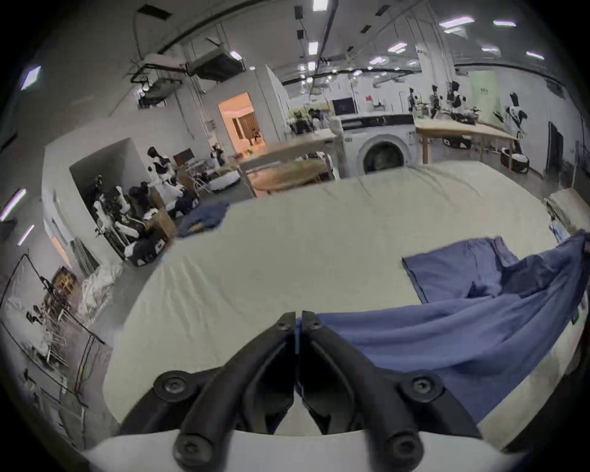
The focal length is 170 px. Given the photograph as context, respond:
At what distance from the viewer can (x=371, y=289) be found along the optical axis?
0.34 meters

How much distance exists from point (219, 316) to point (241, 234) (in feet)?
1.14

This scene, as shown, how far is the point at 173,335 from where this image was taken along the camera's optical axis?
0.35 m

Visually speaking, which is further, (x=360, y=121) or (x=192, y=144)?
(x=192, y=144)

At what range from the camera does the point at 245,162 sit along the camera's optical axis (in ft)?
4.06

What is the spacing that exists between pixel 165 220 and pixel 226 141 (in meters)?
4.28

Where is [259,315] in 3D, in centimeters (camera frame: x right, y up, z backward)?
(-8.0, -17.8, -36.4)

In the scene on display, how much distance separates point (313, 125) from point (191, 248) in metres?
2.37

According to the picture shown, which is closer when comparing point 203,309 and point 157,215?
point 203,309

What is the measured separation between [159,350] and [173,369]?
92 mm

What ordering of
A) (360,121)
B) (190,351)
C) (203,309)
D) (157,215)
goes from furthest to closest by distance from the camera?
1. (157,215)
2. (360,121)
3. (203,309)
4. (190,351)

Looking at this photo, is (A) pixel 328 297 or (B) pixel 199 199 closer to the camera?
(A) pixel 328 297

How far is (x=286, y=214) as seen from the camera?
27.34 inches

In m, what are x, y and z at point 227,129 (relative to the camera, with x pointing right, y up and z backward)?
(-2.427, 3.844, -5.215)

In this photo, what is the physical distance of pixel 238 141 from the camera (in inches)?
218.86

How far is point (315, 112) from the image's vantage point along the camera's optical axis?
14.535 feet

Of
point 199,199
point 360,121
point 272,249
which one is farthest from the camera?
point 199,199

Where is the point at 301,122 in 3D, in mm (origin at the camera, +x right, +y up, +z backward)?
(85, 1638, -2174)

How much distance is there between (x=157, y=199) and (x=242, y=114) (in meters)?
3.98

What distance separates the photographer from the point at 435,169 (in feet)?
2.23

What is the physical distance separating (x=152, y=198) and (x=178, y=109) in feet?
10.65

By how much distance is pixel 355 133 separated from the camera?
102.0 cm

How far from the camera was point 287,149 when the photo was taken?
1.18 meters
